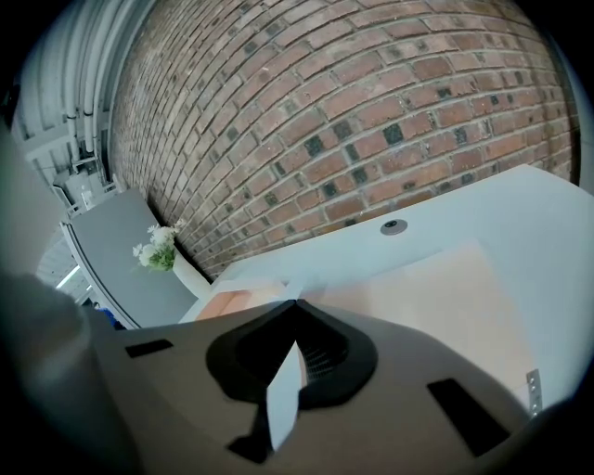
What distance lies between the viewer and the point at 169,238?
36.7cm

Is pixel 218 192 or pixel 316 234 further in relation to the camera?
pixel 218 192

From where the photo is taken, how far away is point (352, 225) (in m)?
0.38

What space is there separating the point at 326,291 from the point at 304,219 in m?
0.25

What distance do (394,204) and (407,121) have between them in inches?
8.25

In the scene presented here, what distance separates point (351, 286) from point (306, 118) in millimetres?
381

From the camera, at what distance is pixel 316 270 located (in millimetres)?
304

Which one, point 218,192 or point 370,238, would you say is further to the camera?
point 218,192

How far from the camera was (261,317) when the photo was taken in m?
0.08

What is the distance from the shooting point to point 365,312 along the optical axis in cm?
16.3

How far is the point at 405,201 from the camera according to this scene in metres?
0.31

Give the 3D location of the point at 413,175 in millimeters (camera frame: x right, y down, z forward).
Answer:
(287, -144, 274)

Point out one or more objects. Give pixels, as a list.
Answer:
- paper (283,394)

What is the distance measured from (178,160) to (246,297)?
2.097 ft

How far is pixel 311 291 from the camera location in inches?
10.01

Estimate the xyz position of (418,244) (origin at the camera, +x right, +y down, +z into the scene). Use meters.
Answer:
(0.211, 0.018, 0.201)

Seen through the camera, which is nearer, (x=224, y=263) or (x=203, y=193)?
(x=203, y=193)

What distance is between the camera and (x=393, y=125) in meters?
0.23
